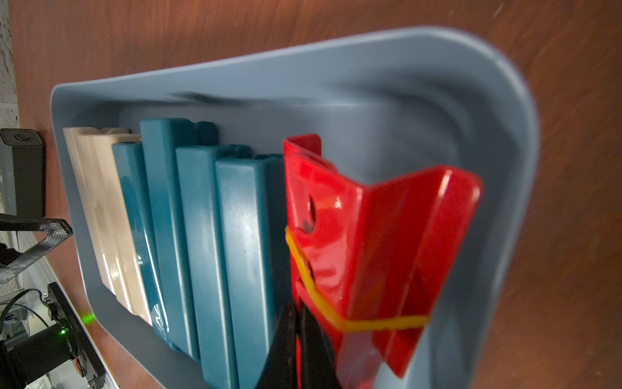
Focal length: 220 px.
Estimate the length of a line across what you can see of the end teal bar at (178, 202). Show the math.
Real span ~ 13.3 cm
Edges: (167, 118), (199, 359)
Span in the image = sqrt((199 - 167)**2 + (359 - 118)**2) = 243 px
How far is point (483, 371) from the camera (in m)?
0.09
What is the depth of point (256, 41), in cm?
11.6
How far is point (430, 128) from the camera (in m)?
0.08
